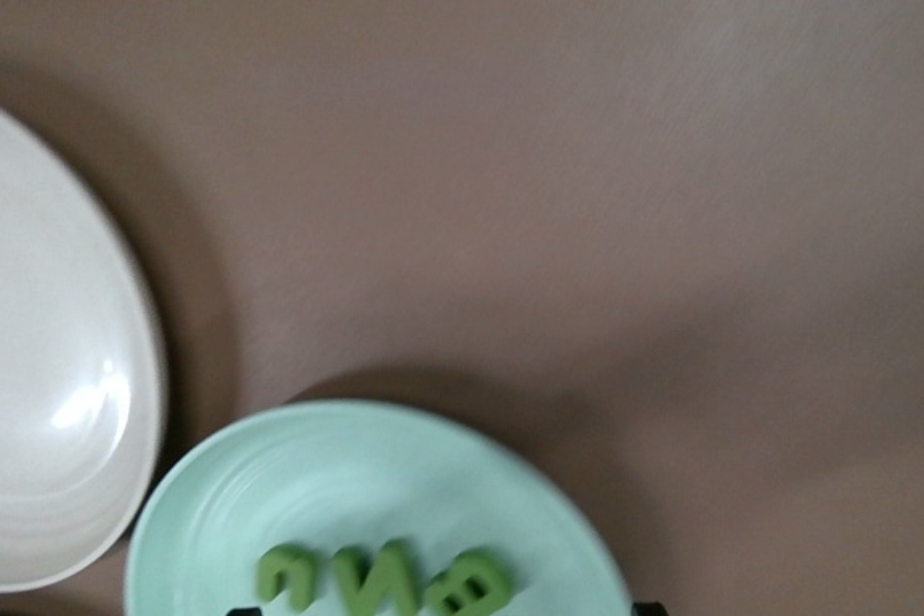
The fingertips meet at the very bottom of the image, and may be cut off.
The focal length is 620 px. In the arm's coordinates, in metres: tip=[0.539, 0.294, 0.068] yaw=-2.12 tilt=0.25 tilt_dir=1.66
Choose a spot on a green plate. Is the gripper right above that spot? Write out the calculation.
Green plate: at (324, 477)
Spot straight below the gripper: (495, 505)
Offset right in the picture ≈ -0.067 m
Offset up in the picture ≈ 0.006 m
Picture right, in the arm's axes = (cos(yaw), sin(yaw)) = (cos(-2.12), sin(-2.12)) = (-0.522, -0.853)
Picture up, in the arm's axes = (-sin(yaw), cos(yaw)) = (0.853, -0.522)
Move = offset right · picture right + offset up · picture up = -0.067 · (-0.522, -0.853) + 0.006 · (0.853, -0.522) = (0.040, 0.054) m
Goal = tip + move = (0.539, 0.294) + (0.040, 0.054) = (0.579, 0.348) m
Length of the move = √(0.040² + 0.054²) = 0.067 m
Lined up (within 0.02 m)? 0.067 ≥ 0.02, so no
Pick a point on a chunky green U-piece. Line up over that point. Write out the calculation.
Chunky green U-piece: at (289, 568)
Spot straight below the gripper: (495, 505)
Offset right in the picture ≈ -0.083 m
Offset up in the picture ≈ -0.033 m
Picture right, in the arm's axes = (cos(yaw), sin(yaw)) = (cos(-2.12), sin(-2.12)) = (-0.522, -0.853)
Picture up, in the arm's axes = (-sin(yaw), cos(yaw)) = (0.853, -0.522)
Move = offset right · picture right + offset up · picture up = -0.083 · (-0.522, -0.853) + (-0.033) · (0.853, -0.522) = (0.015, 0.088) m
Goal = tip + move = (0.539, 0.294) + (0.015, 0.088) = (0.554, 0.382) m
Length of the move = √(0.015² + 0.088²) = 0.089 m
Lined up before the move (within 0.02 m)? 0.089 ≥ 0.02, so no
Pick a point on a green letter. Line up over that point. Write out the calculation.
Green letter: at (364, 586)
Spot straight below the gripper: (495, 505)
Offset right in the picture ≈ -0.052 m
Offset up in the picture ≈ -0.038 m
Picture right, in the arm's axes = (cos(yaw), sin(yaw)) = (cos(-2.12), sin(-2.12)) = (-0.522, -0.853)
Picture up, in the arm's axes = (-sin(yaw), cos(yaw)) = (0.853, -0.522)
Move = offset right · picture right + offset up · picture up = -0.052 · (-0.522, -0.853) + (-0.038) · (0.853, -0.522) = (-0.005, 0.064) m
Goal = tip + move = (0.539, 0.294) + (-0.005, 0.064) = (0.534, 0.358) m
Length of the move = √((-0.005)² + 0.064²) = 0.064 m
Lined up before the move (within 0.02 m)? 0.064 ≥ 0.02, so no
